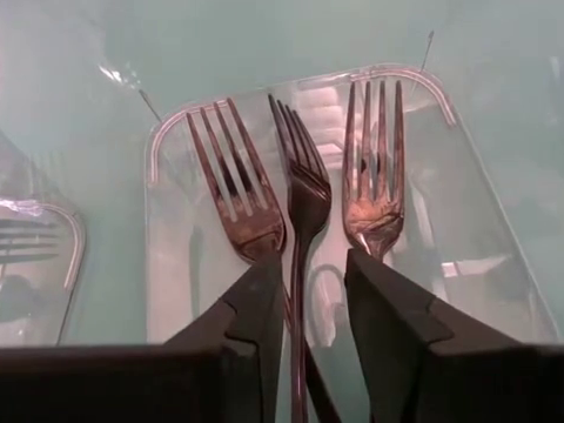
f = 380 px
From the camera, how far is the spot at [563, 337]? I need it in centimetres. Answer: About 13.6 centimetres.
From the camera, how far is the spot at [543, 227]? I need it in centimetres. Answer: About 15.3 centimetres.
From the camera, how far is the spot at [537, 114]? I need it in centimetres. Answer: About 17.5 centimetres.
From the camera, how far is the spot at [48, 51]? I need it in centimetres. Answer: About 22.0 centimetres.
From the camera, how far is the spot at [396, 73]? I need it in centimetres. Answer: About 18.6 centimetres.
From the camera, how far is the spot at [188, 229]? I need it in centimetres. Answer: About 15.8 centimetres.
